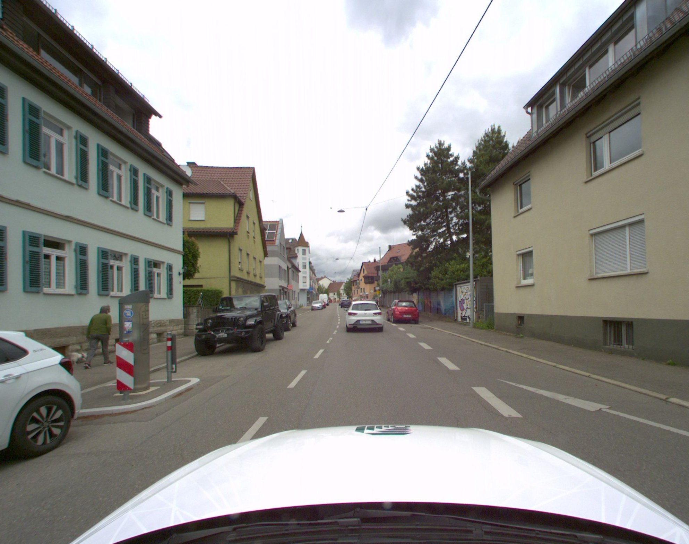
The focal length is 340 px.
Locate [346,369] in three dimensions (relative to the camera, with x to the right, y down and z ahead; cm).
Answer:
(6, 210, 723)

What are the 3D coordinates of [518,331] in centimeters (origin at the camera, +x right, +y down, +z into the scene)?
(712, 239, 1287)

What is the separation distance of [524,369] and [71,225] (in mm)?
12098

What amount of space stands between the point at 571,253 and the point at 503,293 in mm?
4425

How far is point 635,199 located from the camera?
25.4 feet

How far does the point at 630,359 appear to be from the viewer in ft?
24.3

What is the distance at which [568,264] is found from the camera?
10070 millimetres

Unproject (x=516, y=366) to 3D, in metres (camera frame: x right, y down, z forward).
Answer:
(4.01, 2.17, 7.29)

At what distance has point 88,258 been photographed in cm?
1046

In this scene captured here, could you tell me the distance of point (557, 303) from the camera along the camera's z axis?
1060cm

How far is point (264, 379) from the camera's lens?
6.65m

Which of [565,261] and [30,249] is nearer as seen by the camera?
[30,249]

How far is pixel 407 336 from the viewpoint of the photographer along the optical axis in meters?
13.4

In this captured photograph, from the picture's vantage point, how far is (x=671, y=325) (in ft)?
22.0

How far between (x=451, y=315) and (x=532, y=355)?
1271cm

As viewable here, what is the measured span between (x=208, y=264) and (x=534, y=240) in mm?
19387

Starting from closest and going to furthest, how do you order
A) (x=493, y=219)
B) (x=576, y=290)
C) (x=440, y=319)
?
(x=576, y=290), (x=493, y=219), (x=440, y=319)

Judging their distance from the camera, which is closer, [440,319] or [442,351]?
[442,351]

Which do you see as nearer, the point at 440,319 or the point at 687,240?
the point at 687,240

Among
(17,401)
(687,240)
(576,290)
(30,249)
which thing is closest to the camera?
(17,401)

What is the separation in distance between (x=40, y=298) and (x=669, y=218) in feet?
48.4

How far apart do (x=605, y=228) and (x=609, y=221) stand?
28cm

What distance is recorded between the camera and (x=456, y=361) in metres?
7.93
